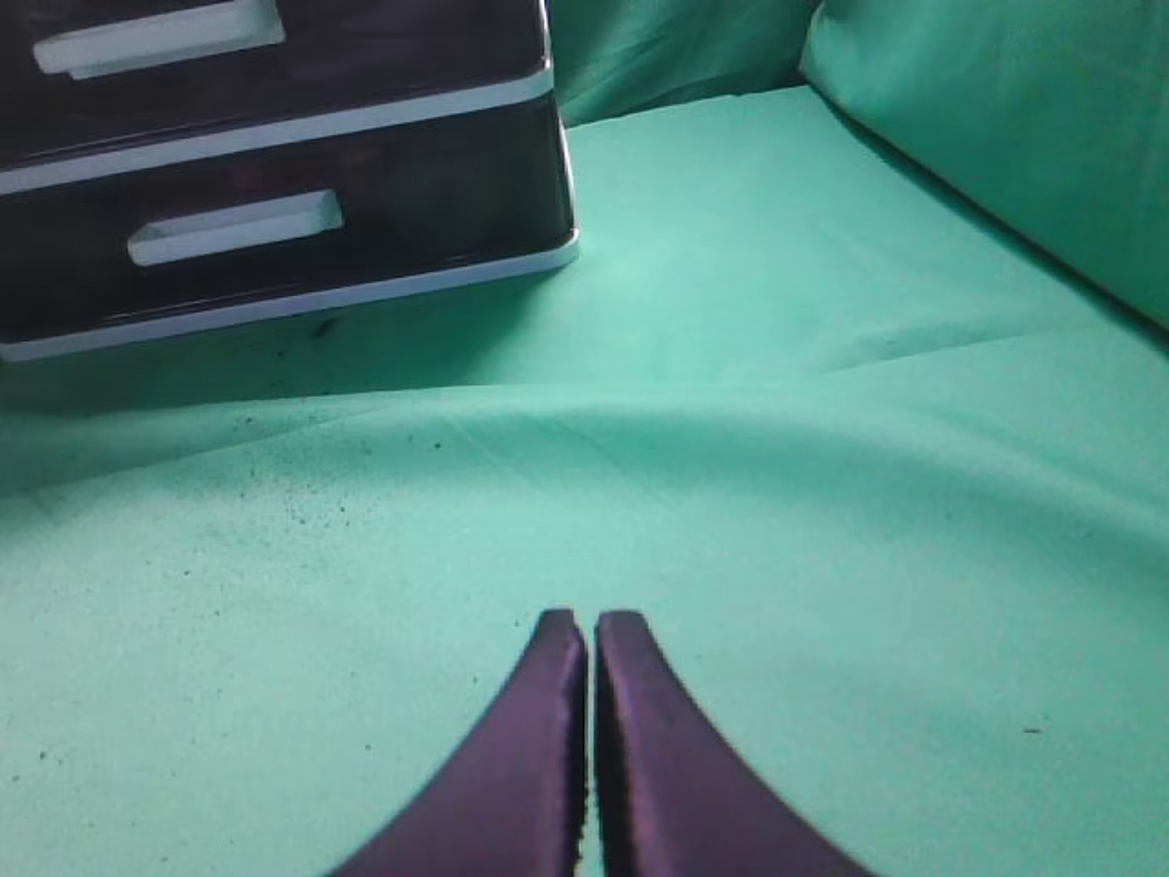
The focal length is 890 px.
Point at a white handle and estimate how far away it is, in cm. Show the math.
Pixel: (294, 218)
Edges: (128, 248), (340, 209)
Apparent size = sqrt((340 - 128)^2 + (248 - 209)^2) = 216 px
Physical size: about 10.7 cm
Depth = focal length * physical size / apparent size = 890 * 10.7 / 216 = 44.1 cm
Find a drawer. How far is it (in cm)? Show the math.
Pixel: (457, 200)
Edges: (264, 150), (294, 311)
Apparent size = sqrt((294 - 264)^2 + (311 - 150)^2) = 164 px
Physical size: about 9.0 cm
Depth = focal length * physical size / apparent size = 890 * 9.0 / 164 = 48.8 cm
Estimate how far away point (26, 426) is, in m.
0.453
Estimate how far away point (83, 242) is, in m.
0.470
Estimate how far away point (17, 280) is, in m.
0.481
